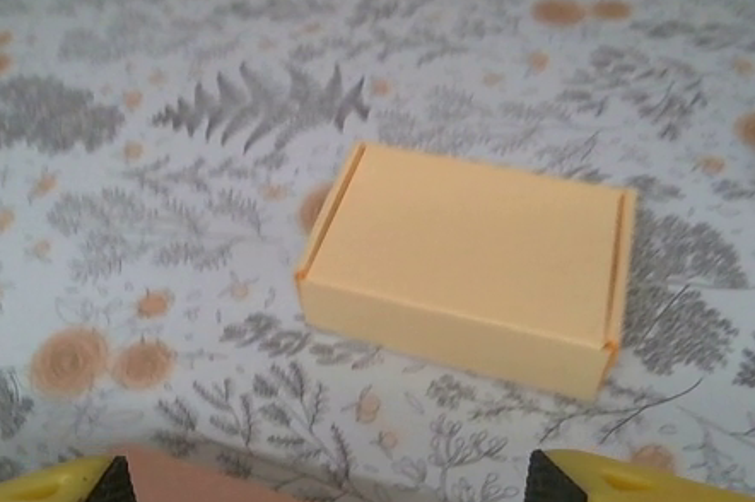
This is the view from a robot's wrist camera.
The real-world width of the yellow box is close to 15.1 centimeters.
In this image, the depth of the yellow box is roughly 32.1 centimeters.
